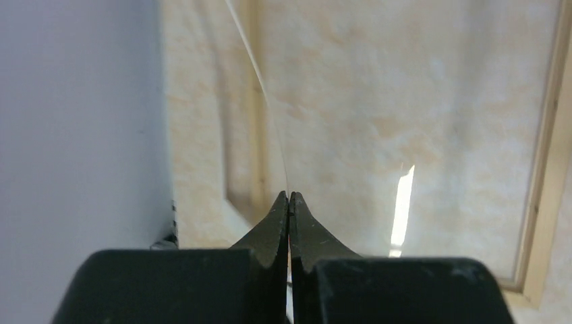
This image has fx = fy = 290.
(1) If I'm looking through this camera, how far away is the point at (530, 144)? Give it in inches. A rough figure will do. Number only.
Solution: 11
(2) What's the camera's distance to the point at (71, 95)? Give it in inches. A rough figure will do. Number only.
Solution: 15
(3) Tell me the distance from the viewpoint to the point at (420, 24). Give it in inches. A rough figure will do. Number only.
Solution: 12
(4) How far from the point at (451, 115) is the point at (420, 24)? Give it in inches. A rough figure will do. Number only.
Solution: 4
